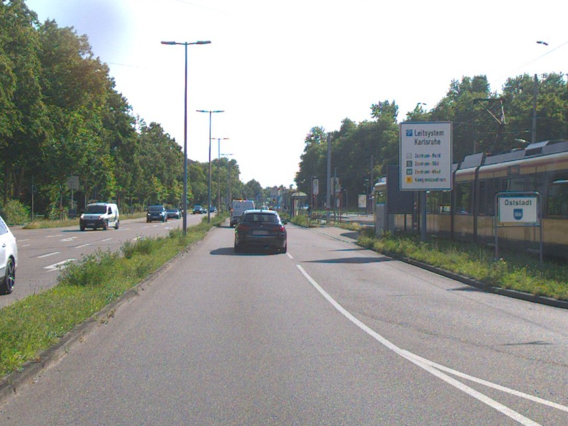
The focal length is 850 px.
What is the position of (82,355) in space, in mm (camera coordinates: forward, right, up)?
(8750, -2096, -1412)

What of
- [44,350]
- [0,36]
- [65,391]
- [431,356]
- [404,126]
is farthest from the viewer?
[0,36]

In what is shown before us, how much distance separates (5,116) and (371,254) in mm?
36314

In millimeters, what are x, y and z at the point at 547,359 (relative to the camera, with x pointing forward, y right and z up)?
(8901, 2725, -1449)

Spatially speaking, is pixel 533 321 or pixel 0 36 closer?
pixel 533 321

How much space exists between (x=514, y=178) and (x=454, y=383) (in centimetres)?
2502

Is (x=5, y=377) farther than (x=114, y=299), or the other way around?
(x=114, y=299)

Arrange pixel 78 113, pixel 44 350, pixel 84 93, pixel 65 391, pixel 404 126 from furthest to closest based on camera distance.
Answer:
pixel 78 113, pixel 84 93, pixel 404 126, pixel 44 350, pixel 65 391

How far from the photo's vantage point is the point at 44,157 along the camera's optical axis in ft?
234

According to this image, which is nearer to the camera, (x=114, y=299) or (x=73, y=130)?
(x=114, y=299)

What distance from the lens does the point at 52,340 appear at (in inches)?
348

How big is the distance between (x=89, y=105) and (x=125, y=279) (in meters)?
59.4

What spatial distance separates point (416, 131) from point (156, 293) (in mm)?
18119

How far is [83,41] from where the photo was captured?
75412 millimetres

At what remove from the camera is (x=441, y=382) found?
25.0 ft

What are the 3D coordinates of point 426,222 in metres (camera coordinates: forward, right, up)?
(39.75, 6.64, -0.44)

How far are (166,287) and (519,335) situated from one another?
768cm

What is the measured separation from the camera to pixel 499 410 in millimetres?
6510

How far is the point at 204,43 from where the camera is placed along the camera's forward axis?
38.9 meters

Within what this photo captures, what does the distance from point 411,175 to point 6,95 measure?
31.7 meters

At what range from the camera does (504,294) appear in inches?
635

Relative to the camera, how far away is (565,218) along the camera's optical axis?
75.7 ft

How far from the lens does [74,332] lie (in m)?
9.63
